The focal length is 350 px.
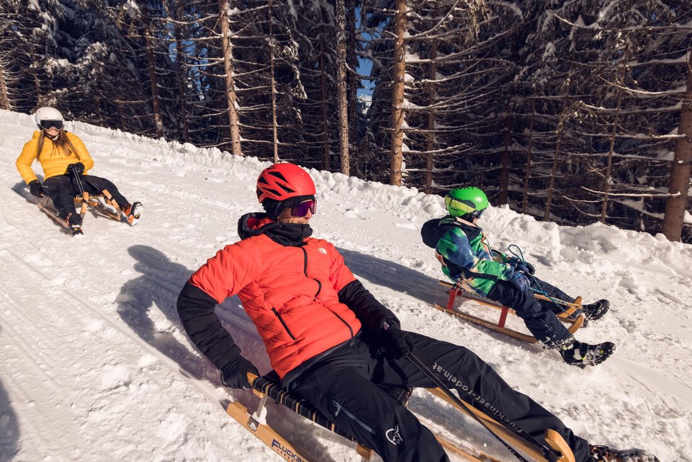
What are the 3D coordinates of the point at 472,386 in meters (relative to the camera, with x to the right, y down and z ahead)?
(0.84, 1.04, 2.33)

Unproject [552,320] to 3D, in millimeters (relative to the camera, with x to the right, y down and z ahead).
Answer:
(1924, 831, 3275)

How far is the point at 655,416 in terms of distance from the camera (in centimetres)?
270

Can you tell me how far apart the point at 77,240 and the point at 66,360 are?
2886 millimetres

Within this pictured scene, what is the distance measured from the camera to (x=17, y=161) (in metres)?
5.70

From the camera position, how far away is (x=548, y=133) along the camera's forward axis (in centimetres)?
1452

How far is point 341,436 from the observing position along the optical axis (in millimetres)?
2383

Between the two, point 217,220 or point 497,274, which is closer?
point 497,274

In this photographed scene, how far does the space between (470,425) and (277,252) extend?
1.90 metres

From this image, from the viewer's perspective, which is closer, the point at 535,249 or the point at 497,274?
the point at 497,274

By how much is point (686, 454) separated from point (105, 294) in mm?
5076

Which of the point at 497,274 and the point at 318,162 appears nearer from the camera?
the point at 497,274

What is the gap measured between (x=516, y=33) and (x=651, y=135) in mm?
7252

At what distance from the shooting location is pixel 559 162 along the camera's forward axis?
14422 mm

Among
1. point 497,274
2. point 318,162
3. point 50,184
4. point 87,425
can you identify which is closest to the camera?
point 87,425

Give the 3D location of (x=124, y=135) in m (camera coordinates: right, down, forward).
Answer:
(-8.61, -3.71, 13.66)

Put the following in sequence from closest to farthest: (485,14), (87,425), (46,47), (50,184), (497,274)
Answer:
(87,425) → (497,274) → (50,184) → (485,14) → (46,47)

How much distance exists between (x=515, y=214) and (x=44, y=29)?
105 ft

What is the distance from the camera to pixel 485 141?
16.8m

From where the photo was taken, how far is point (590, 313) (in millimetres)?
3867

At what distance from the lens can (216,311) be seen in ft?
11.8

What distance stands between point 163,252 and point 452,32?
409 inches

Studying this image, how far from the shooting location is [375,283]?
4.68m
